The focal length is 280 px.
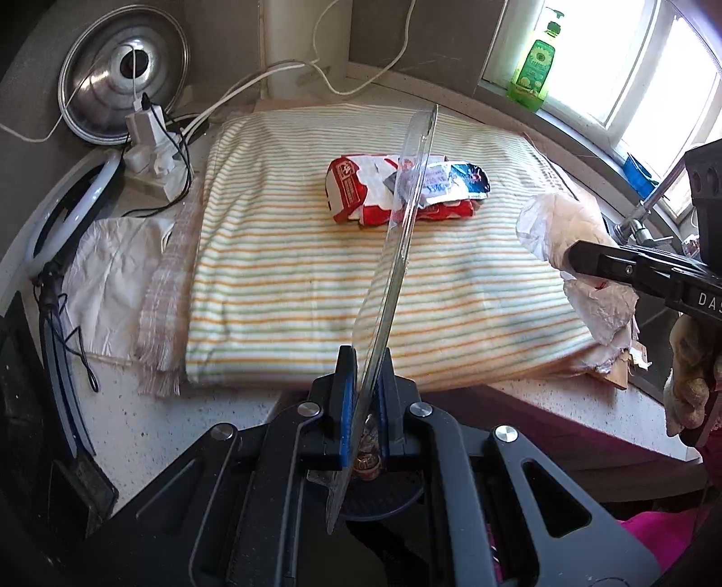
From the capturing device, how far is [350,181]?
272 mm

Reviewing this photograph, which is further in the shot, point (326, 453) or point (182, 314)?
point (182, 314)

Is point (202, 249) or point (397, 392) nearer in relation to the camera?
point (397, 392)

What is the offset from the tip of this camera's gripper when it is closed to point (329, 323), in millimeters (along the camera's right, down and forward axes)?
(-26, -5, 95)

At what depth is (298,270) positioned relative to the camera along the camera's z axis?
0.806ft

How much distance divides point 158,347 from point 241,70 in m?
0.49

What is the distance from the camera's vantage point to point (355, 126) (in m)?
0.38

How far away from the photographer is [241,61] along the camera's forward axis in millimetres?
353

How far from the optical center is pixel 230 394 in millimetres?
196

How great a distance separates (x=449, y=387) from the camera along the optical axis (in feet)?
0.72

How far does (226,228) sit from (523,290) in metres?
0.31

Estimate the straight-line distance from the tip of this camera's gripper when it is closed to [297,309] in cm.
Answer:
11.0

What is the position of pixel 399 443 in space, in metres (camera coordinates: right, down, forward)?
(0.010, 0.042, 0.066)

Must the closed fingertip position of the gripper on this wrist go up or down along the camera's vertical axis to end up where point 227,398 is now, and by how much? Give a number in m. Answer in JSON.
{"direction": "down", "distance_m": 0.055}

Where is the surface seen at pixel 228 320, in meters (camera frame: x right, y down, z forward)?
(-0.109, 0.028, 0.209)

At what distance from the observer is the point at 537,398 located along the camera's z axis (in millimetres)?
223

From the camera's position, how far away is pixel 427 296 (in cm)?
24.8

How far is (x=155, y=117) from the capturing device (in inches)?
9.05

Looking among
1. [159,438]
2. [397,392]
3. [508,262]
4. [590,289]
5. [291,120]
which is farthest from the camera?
[291,120]

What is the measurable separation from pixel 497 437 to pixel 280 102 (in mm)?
532

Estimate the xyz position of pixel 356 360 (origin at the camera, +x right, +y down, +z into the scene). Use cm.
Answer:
(-0.2, 3.0, 11.1)

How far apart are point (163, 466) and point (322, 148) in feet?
1.33

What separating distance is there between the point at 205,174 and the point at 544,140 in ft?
2.19

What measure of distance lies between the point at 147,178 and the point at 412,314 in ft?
1.21

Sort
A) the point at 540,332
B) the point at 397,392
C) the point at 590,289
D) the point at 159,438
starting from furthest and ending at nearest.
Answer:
the point at 540,332
the point at 159,438
the point at 590,289
the point at 397,392

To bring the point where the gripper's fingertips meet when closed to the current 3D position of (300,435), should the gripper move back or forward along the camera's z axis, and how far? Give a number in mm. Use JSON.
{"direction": "back", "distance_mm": 64}

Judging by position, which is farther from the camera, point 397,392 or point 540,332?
point 540,332
